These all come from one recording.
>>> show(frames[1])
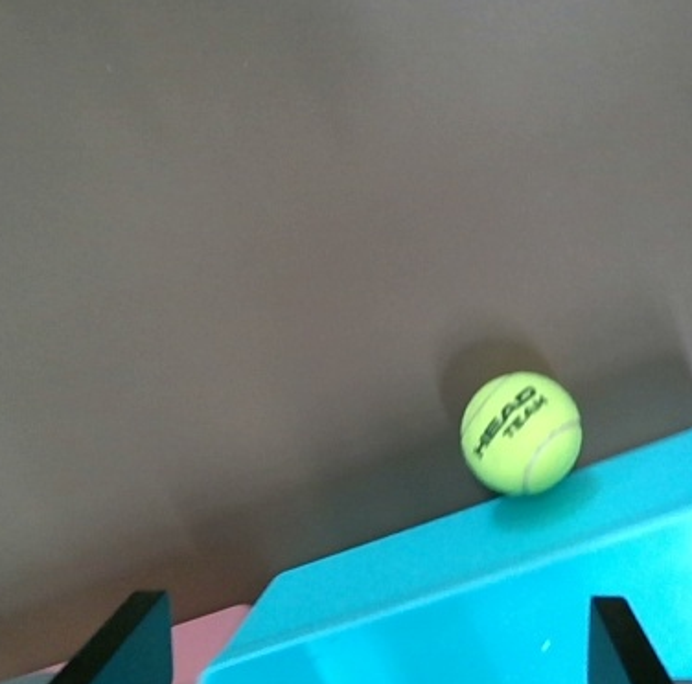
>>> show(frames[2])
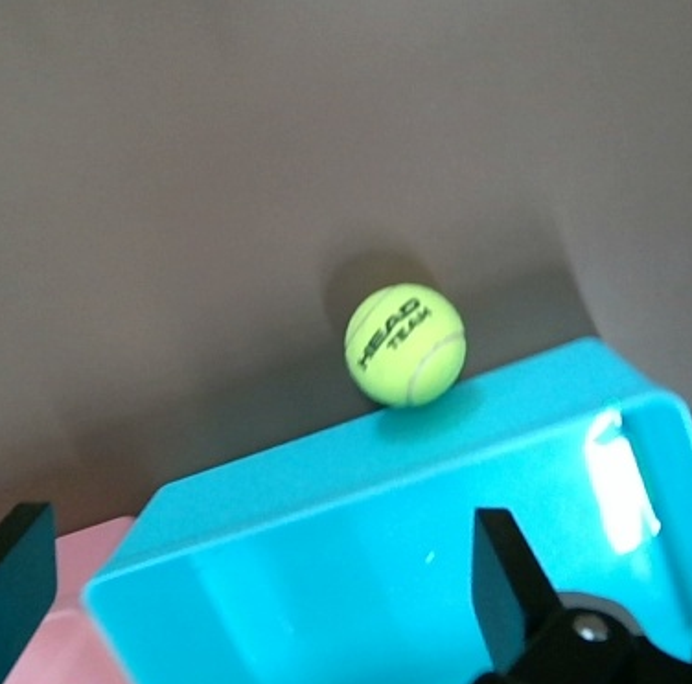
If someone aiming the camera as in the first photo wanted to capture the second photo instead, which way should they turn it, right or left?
right
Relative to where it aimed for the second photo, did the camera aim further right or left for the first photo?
left
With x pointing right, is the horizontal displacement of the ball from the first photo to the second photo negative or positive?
negative
